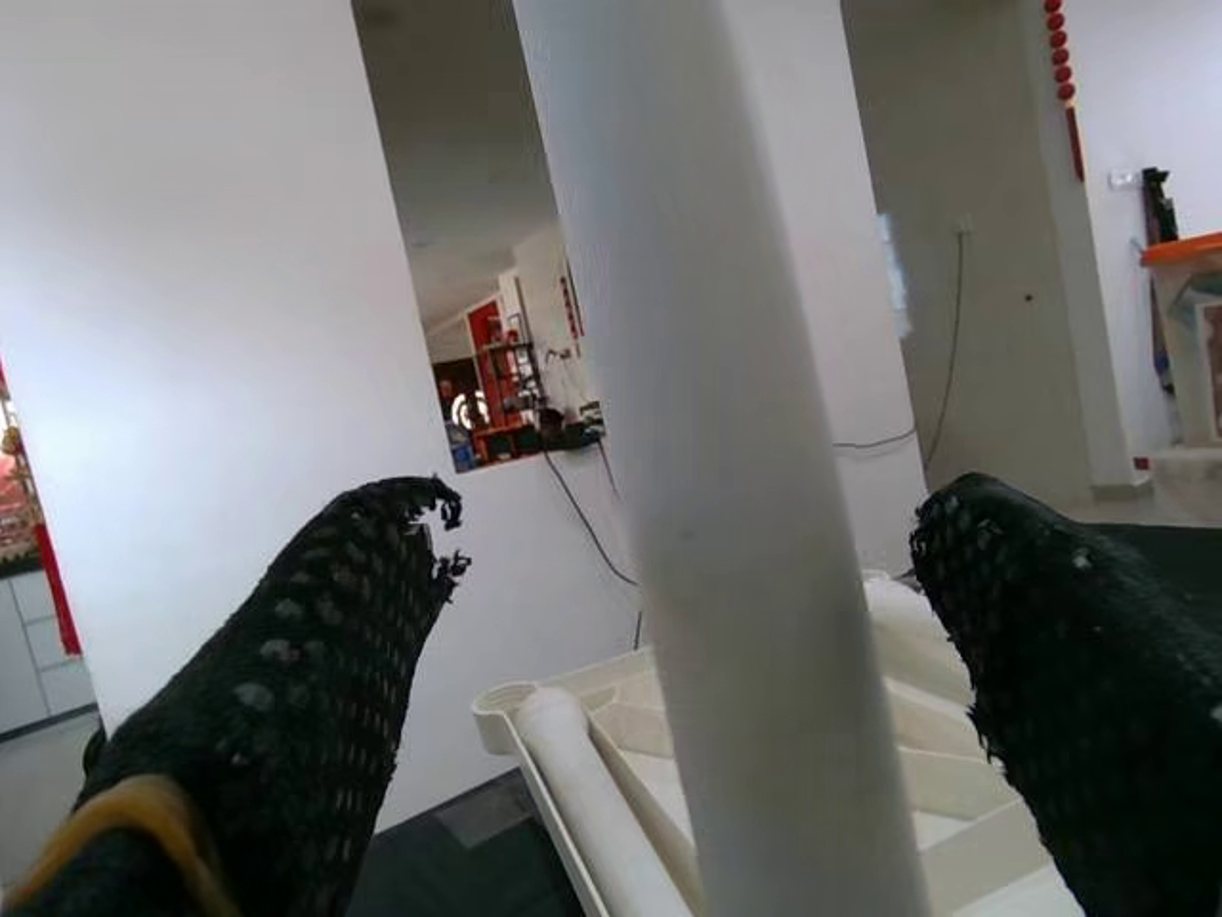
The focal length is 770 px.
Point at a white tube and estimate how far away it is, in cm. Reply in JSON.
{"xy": [600, 830], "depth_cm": 34.2}
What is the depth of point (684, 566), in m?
0.09
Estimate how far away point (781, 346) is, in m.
0.09
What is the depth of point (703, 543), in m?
0.09
